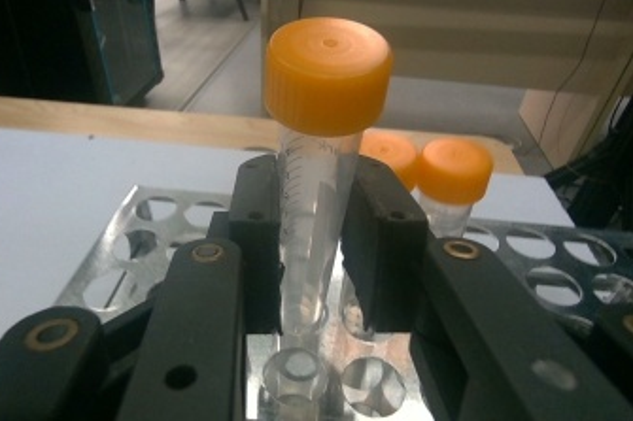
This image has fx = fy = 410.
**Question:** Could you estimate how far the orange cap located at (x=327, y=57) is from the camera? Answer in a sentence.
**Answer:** The range from the camera to the orange cap located at (x=327, y=57) is 0.055 m.

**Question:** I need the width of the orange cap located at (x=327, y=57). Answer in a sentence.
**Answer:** The true width of the orange cap located at (x=327, y=57) is 0.017 m.

